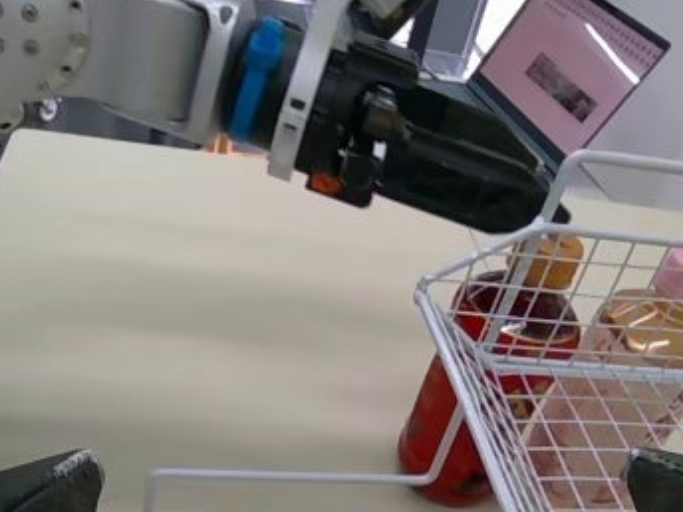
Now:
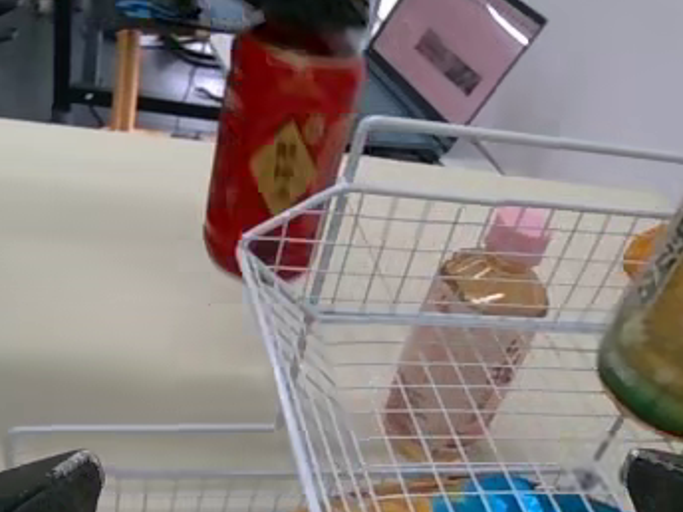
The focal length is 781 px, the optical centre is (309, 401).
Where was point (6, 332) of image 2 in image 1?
[129, 359]
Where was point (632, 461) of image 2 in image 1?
on the gripper
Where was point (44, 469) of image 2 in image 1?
on the gripper
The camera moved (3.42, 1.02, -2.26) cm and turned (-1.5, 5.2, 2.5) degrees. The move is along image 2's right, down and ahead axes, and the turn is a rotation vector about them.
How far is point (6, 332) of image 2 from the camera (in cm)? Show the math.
Same point in image 1: (129, 359)
Lens distortion: small
With the camera's turn undone = (129, 359) rotated by (1.5, -5.2, -2.5) degrees = (50, 347)
Disparity in x = 50 - 6 = 44 px
Pixels from centre = 50 - 309 = -259 px
Depth = (focal length × move right - pixels from centre × move ahead) / disparity = (781 × 3.42 - (-259) × (-2.26)) / 44 = (2671.02 - 585.34) / 44 = 2085.68 / 44 = 47.4 cm
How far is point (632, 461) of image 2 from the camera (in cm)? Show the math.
Same point in image 1: it moves with the camera, so can't triangulate
Depth ≈ 10.6 cm
